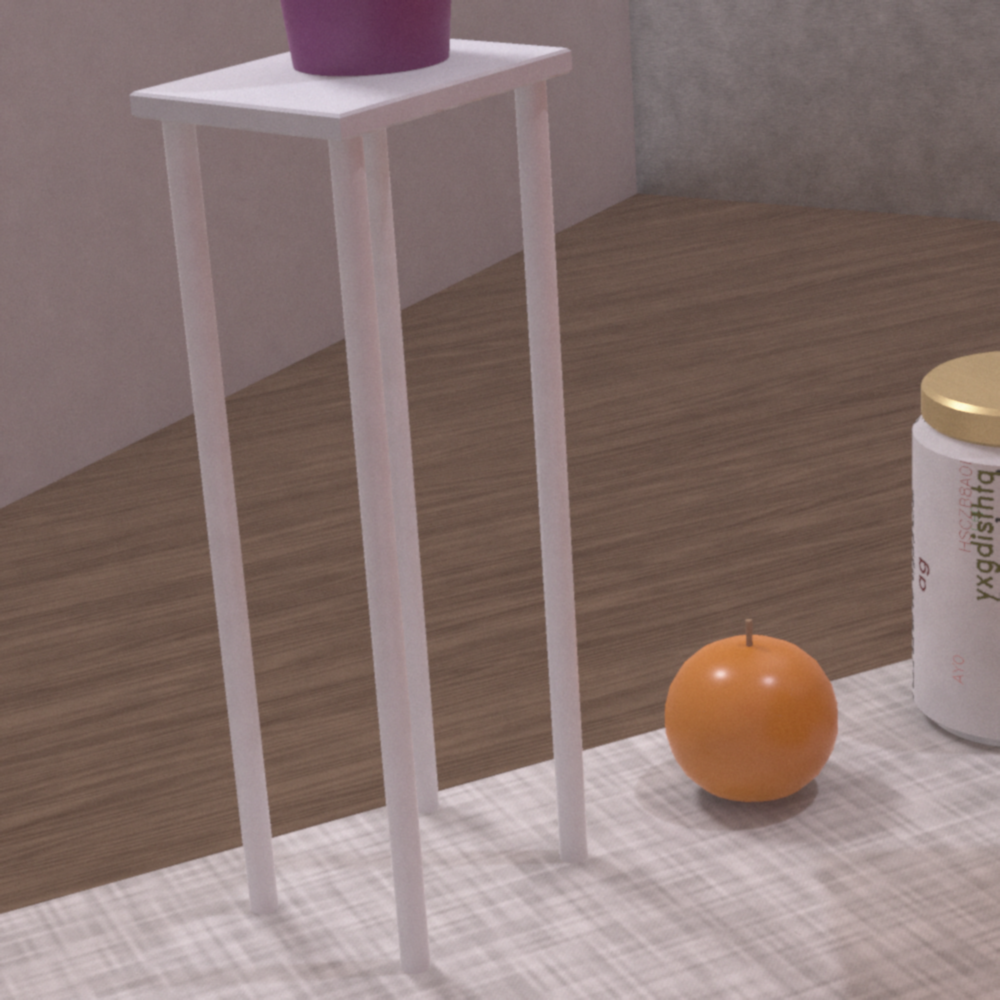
Input: Report the point-to-point distance between the surface at [265, 575] and the surface at [351, 626].
Output: 21.4 centimeters
Input: Report the point-to-point distance between the surface at [788, 766] and the surface at [399, 844].
Output: 16.3 centimeters
Input: Report the point-to-point distance between the surface at [926, 638] and the surface at [701, 118].
Output: 385.9 centimeters
Input: Which of these is closer to the viewer: the surface at [351, 626] or the surface at [198, 208]?
Output: the surface at [198, 208]
Input: In terms of depth, which comes first from the camera: the surface at [926, 638] or the surface at [265, 575]?
Output: the surface at [926, 638]
Input: Give me the depth of the surface at [788, 766].
Output: 86.0 centimeters
Input: Measure how much further back the surface at [701, 118] is relative to the surface at [399, 844].
Output: 391.5 centimeters
